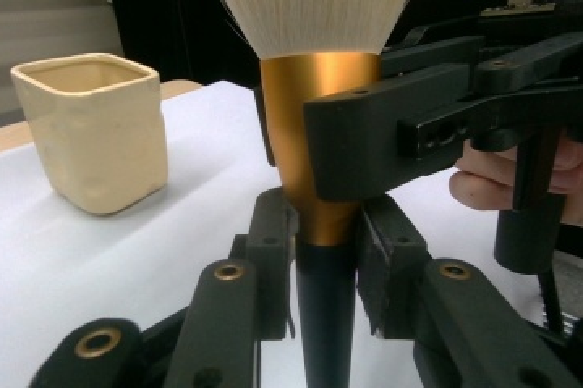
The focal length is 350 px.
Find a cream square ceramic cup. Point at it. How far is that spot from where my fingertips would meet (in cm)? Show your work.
Where the fingertips would meet: at (318, 217), depth ≈ 11.4 cm
Cream square ceramic cup: at (89, 92), depth ≈ 23.4 cm
Ahead = object depth − fingertip depth = 23.4 − 11.4 = 12.0 cm
Right of the fingertips ≈ -14.3 cm
Down from the fingertips ≈ -7.6 cm
Distance = √(ahead² + right² + down²) = √(12.0² + (-14.3)² + (-7.6)²) = 20.2 cm
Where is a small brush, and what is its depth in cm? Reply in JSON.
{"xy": [318, 39], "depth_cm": 7.2}
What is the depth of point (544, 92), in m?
0.08
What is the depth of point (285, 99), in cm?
7.9
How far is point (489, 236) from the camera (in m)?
0.33
